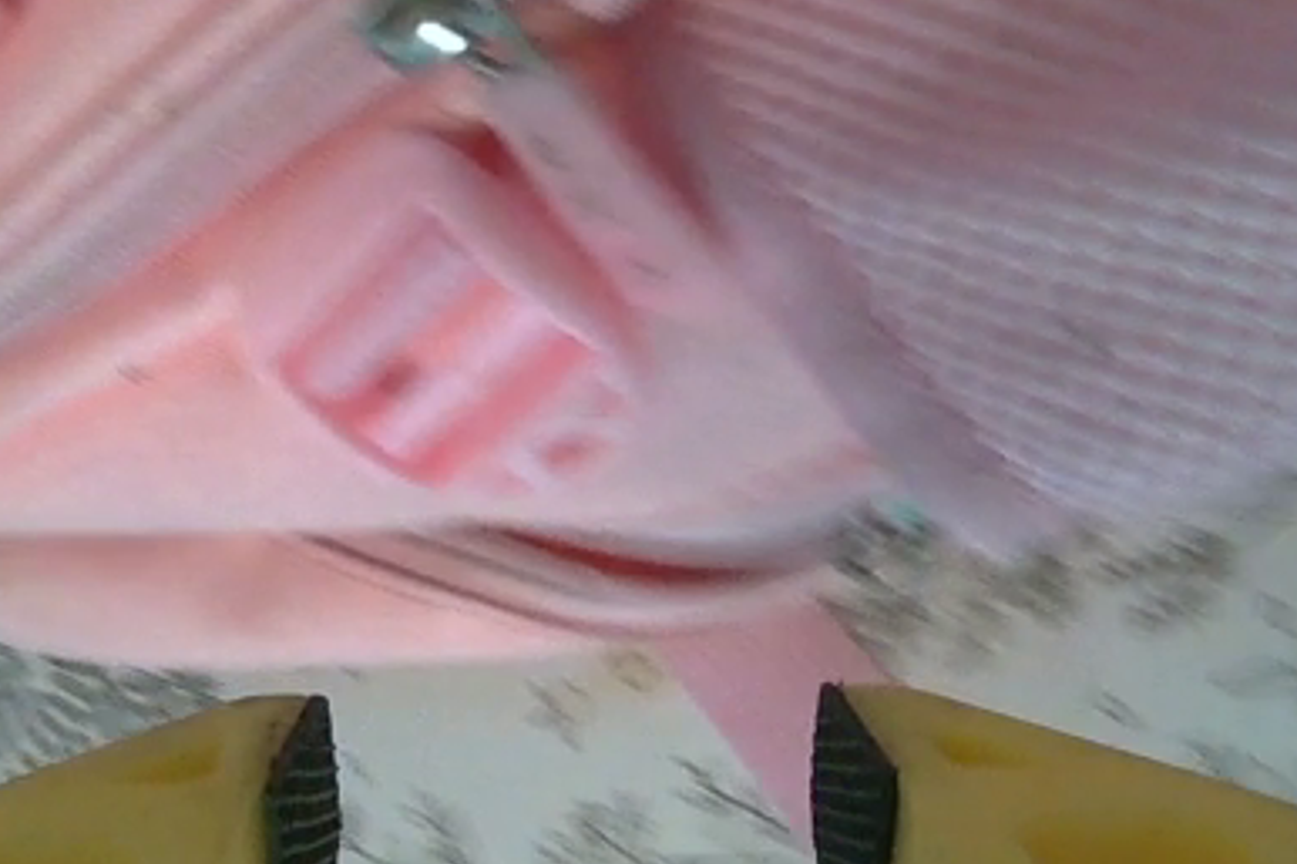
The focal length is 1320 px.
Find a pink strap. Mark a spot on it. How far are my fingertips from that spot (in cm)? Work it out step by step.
Where the fingertips would meet: pixel (574, 751), depth ≈ 9.3 cm
Pink strap: pixel (767, 697), depth ≈ 19.4 cm
Forward = object depth − fingertip depth = 19.4 − 9.3 = 10.1 cm
Right of the fingertips ≈ 3.0 cm
Down from the fingertips ≈ 3.0 cm
Straight-line distance = √(forward² + right² + down²) = √(10.1² + 3.0² + 3.0²) = 11.0 cm
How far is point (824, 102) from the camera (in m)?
0.118
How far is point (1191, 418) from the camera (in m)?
0.114
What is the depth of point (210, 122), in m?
0.127
